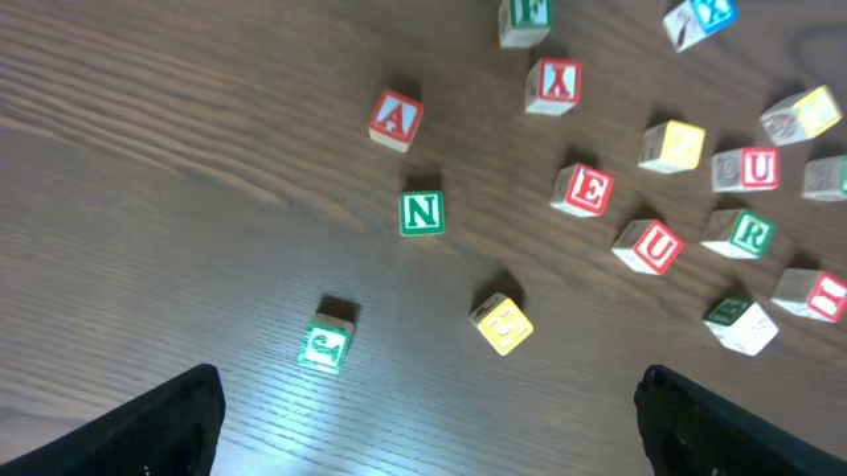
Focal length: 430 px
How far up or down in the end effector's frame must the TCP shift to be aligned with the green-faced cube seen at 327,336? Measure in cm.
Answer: 11.5 cm down.
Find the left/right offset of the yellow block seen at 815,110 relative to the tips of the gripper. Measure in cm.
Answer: 29.3 cm to the right.
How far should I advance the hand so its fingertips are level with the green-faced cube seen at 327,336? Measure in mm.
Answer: Around 160 mm.
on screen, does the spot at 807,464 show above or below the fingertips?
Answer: Below.
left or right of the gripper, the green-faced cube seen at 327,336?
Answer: Left.
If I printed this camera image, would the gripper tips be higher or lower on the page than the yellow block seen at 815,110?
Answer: Lower.
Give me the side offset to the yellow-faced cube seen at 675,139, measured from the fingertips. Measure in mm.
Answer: 181 mm to the right.
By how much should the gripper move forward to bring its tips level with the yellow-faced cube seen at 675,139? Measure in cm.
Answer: Around 24.0 cm.
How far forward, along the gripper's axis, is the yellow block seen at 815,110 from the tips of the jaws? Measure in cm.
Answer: Around 26.0 cm.
